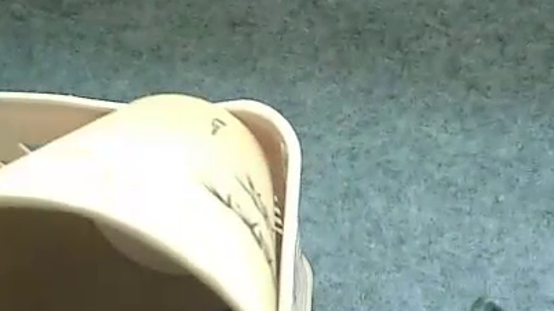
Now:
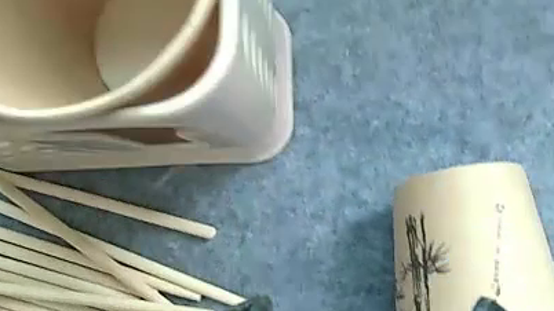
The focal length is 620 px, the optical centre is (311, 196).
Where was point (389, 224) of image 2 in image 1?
out of view
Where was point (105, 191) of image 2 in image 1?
out of view
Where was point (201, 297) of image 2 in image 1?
out of view
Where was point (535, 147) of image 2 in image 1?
out of view
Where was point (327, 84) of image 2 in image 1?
out of view
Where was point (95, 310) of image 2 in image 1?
out of view
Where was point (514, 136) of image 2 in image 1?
out of view
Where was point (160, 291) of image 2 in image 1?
out of view
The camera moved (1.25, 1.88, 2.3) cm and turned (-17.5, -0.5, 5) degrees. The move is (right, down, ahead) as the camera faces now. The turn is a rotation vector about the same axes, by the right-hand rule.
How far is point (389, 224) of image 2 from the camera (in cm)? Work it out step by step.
Match in image 1: out of view, so can't triangulate
Estimated depth: about 28.0 cm
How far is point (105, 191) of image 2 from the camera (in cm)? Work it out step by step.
Match in image 1: out of view, so can't triangulate
Estimated depth: about 28.8 cm
